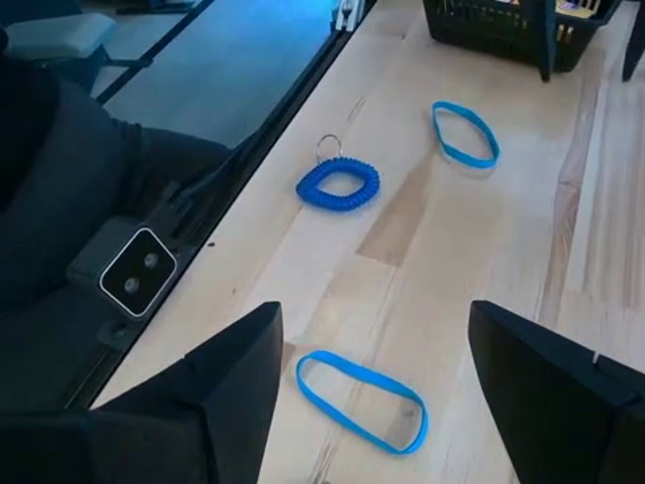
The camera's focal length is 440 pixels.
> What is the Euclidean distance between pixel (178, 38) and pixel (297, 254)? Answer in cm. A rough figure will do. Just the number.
217
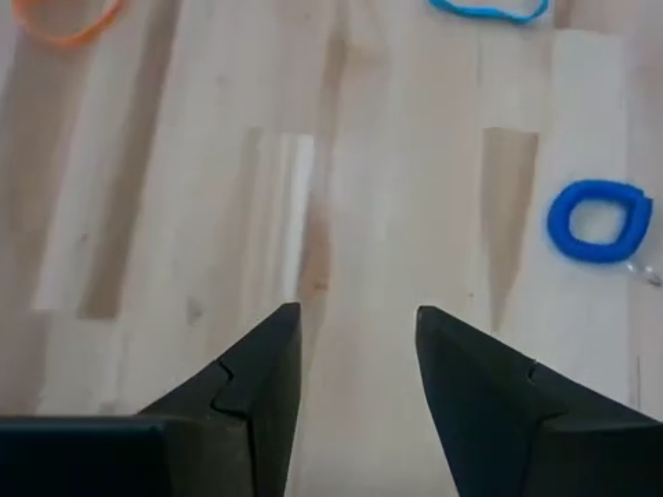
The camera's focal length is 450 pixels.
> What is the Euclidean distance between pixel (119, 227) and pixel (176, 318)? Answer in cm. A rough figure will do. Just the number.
6
